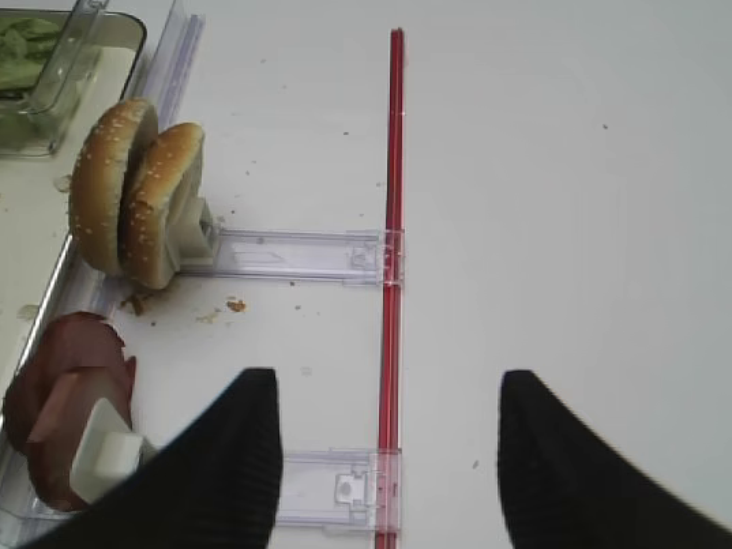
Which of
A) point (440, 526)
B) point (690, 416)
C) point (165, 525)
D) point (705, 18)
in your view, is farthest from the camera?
point (705, 18)

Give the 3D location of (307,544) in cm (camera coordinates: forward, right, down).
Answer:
(32.0, -2.7, 12.5)

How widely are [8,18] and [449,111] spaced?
33.2 centimetres

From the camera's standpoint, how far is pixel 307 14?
545 millimetres

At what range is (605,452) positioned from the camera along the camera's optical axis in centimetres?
8.9

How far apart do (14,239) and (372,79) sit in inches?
10.50

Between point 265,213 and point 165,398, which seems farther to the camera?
point 265,213

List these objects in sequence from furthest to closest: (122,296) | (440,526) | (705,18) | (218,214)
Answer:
(705,18) → (218,214) → (122,296) → (440,526)

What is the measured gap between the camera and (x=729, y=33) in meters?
0.54

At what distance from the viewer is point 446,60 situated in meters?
0.52

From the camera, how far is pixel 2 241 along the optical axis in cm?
41.1

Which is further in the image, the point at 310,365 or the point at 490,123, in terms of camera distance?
the point at 490,123

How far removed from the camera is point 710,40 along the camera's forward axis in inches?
20.94

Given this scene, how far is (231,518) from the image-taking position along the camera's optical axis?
7.5cm

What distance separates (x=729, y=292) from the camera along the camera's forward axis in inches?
15.61

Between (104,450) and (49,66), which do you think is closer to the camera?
(104,450)

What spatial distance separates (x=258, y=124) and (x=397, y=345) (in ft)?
0.65

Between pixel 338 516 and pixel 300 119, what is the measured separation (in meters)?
0.28

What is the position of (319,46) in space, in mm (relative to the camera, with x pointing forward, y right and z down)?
(521, -37, -181)

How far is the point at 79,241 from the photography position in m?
0.34

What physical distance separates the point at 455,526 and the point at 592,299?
15.6cm

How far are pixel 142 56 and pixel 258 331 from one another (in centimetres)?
24.9

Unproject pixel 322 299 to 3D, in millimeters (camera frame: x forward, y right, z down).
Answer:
(393, -26, 14)
